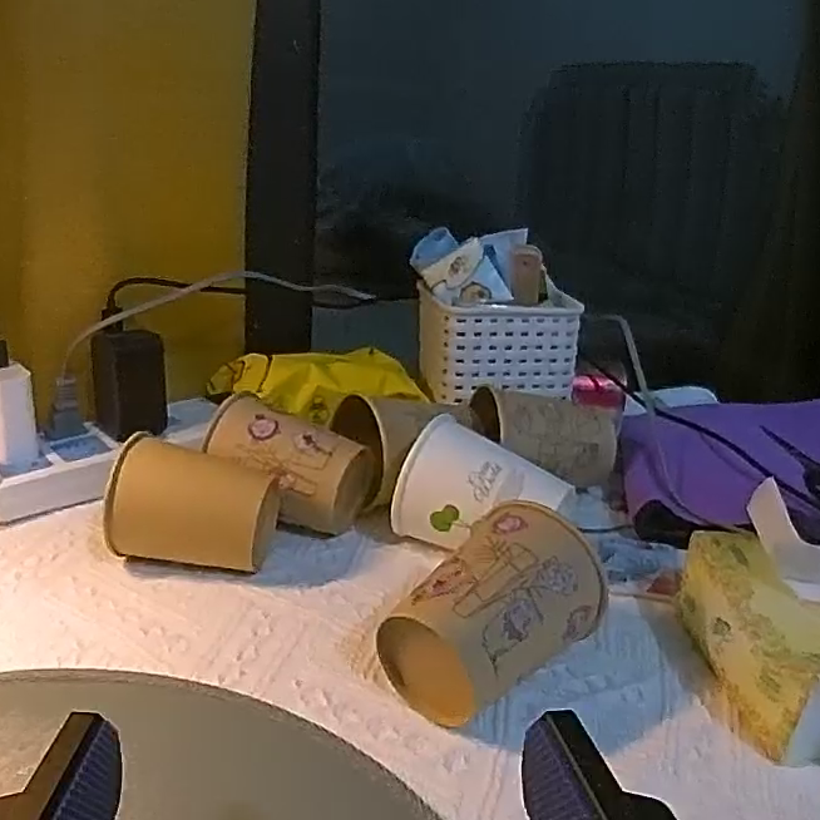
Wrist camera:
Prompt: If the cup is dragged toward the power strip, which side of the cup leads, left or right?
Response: Left.

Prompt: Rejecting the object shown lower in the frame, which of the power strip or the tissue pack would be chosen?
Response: The power strip.

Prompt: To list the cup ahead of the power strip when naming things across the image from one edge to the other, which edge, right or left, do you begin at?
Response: Right.

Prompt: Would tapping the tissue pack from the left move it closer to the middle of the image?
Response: No.

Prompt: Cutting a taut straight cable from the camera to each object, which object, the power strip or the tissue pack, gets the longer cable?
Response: The power strip.

